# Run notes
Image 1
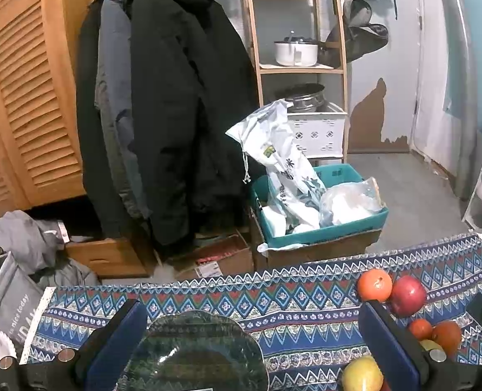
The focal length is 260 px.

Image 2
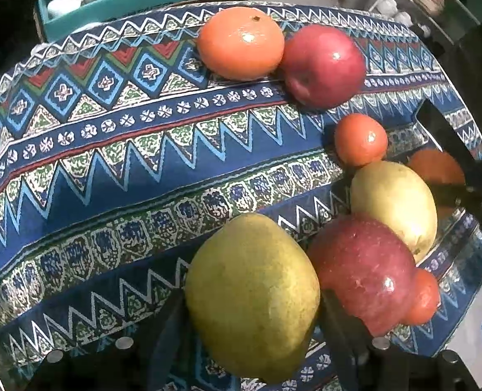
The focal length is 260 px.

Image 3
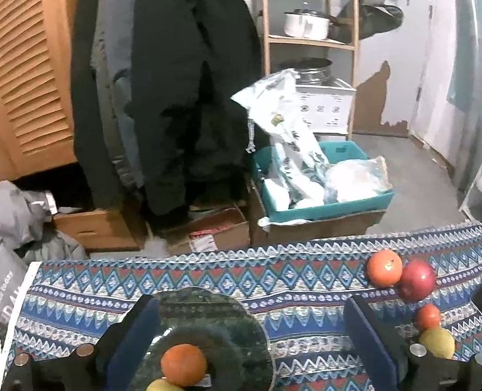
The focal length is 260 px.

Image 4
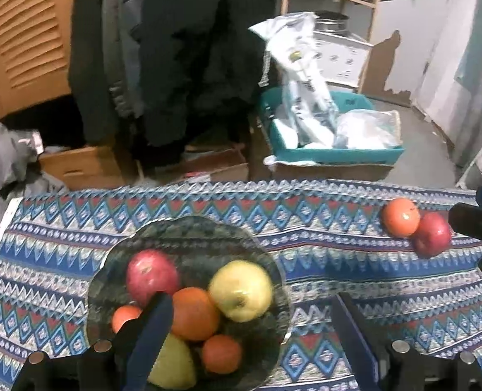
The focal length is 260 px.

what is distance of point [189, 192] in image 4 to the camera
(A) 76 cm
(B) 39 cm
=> B
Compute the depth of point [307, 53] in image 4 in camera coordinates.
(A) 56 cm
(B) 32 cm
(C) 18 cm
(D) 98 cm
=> A
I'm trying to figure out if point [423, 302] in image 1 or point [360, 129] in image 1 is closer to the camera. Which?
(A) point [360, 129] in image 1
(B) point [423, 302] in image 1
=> B
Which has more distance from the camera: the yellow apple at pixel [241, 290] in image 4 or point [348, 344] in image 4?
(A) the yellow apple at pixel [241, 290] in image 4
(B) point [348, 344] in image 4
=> A
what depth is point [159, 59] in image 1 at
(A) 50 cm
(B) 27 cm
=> A
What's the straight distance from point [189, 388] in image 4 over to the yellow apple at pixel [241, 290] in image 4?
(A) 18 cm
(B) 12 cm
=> B
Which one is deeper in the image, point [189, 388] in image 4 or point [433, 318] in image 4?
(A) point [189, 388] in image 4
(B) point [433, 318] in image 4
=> B
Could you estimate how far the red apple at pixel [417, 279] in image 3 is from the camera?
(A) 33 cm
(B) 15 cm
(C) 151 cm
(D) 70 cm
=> A
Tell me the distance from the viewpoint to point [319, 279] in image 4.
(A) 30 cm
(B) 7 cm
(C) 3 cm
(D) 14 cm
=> A
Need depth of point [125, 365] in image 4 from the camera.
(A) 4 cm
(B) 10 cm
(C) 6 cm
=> C
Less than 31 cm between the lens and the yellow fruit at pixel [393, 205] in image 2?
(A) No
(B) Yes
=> B
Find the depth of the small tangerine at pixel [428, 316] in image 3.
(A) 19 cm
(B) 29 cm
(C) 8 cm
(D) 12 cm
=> B
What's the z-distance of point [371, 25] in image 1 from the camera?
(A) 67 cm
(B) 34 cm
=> A
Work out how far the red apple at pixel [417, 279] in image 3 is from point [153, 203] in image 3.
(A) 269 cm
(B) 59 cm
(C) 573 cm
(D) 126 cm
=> B
